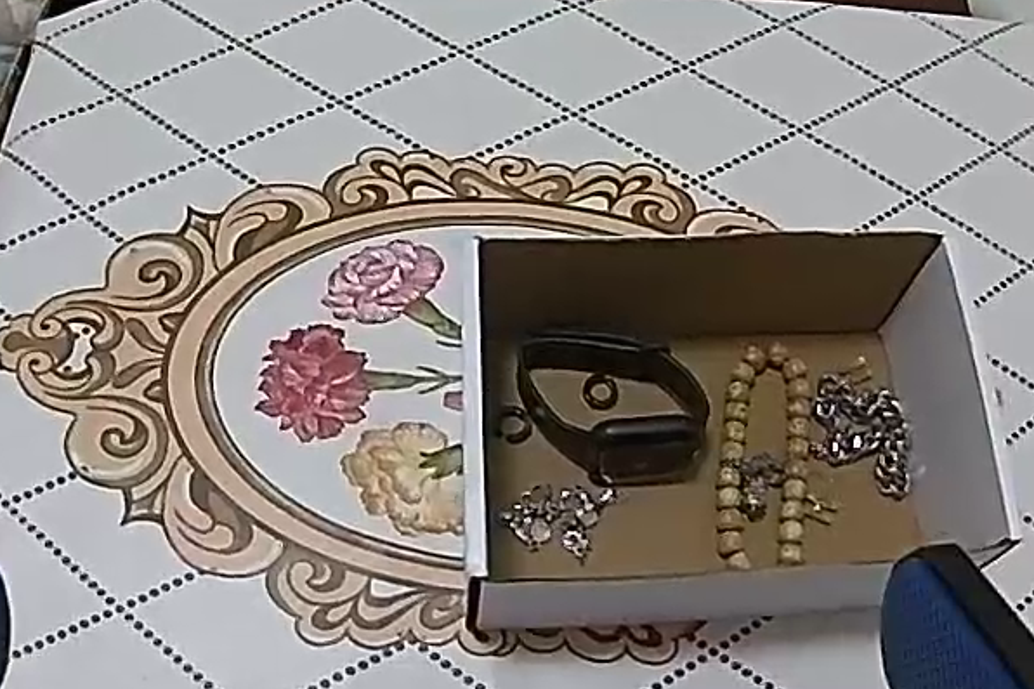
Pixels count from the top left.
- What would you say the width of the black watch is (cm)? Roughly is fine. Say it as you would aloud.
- seven centimetres
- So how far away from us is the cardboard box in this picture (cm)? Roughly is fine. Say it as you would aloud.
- thirty-nine centimetres
